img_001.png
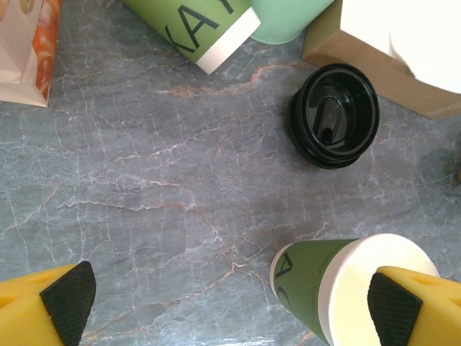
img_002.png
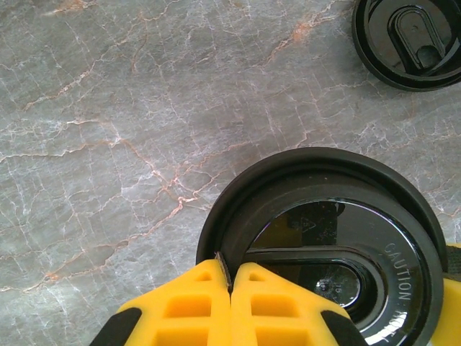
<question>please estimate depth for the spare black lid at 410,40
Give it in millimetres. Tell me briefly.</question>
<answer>193 millimetres, roughly.</answer>
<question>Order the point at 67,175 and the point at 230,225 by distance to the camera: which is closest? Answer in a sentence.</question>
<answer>The point at 230,225 is the nearer one.</answer>
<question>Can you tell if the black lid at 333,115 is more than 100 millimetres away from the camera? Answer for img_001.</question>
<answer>Yes.</answer>
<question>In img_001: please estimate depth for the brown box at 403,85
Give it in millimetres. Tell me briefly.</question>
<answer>Approximately 306 millimetres.</answer>
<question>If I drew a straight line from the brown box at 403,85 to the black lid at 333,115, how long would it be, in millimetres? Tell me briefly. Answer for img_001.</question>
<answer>Straight line: 100 millimetres.</answer>
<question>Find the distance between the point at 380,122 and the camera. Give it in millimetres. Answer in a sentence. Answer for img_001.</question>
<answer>Its depth is about 333 millimetres.</answer>
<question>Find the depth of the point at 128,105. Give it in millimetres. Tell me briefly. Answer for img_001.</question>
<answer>Close to 235 millimetres.</answer>
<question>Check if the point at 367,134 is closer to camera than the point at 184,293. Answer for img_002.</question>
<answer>No.</answer>
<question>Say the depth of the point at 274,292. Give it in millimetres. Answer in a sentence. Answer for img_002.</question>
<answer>It's 72 millimetres away.</answer>
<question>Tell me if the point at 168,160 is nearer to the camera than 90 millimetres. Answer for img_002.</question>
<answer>No.</answer>
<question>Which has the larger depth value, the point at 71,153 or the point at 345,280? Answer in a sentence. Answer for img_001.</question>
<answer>The point at 71,153 is farther.</answer>
